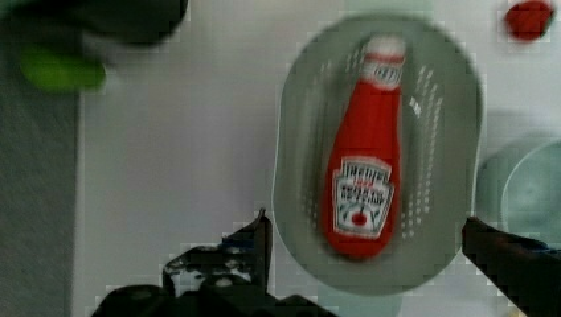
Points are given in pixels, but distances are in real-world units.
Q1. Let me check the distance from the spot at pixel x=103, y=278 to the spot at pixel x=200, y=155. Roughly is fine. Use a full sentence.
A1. From the spot at pixel x=103, y=278 to the spot at pixel x=200, y=155 it is 15 centimetres.

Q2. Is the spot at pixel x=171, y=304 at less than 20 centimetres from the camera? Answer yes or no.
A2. yes

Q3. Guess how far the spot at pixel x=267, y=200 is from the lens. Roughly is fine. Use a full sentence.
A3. The spot at pixel x=267, y=200 has a depth from the camera of 40 centimetres.

